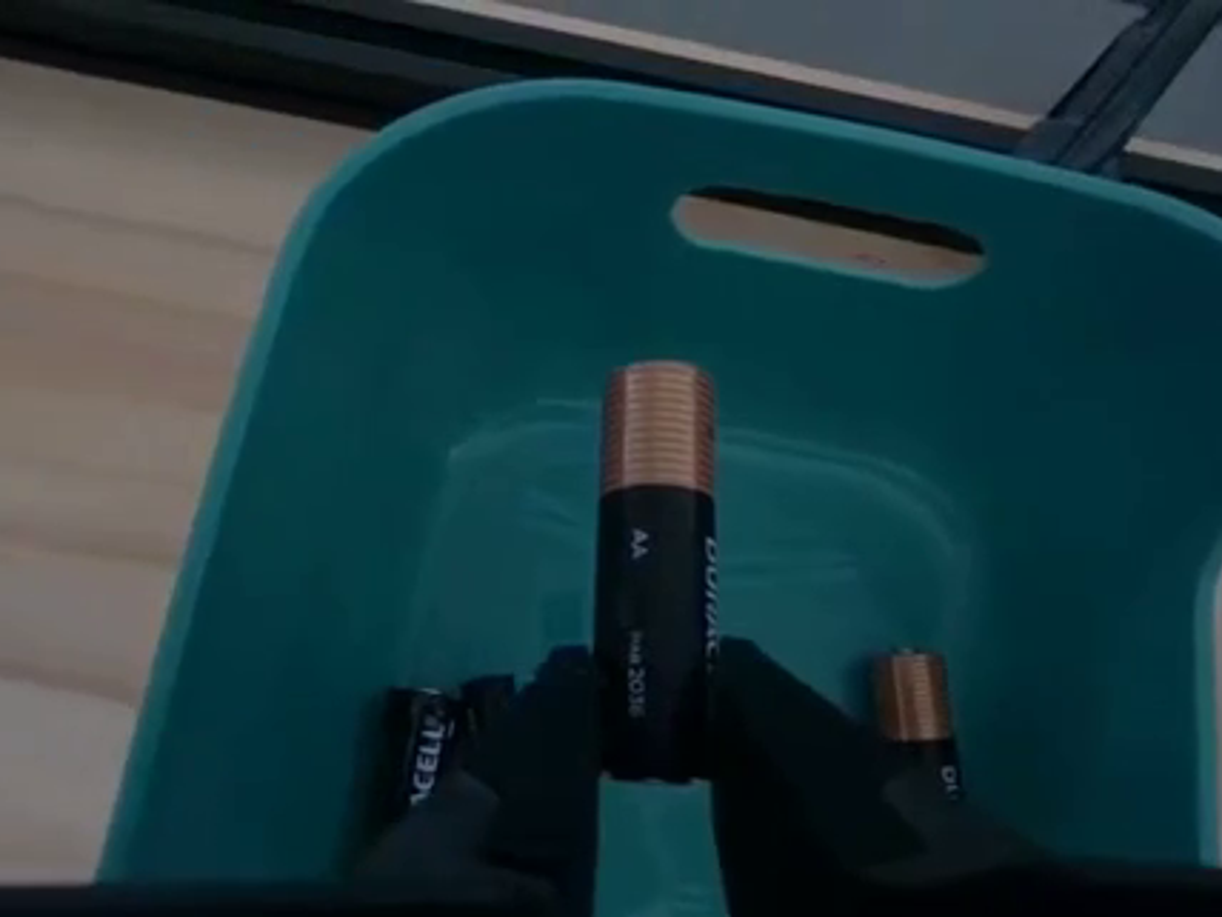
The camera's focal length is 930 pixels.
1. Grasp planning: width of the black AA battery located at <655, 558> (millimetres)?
13 millimetres
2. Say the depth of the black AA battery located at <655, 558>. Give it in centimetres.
10.3 centimetres
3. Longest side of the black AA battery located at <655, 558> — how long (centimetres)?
4.8 centimetres
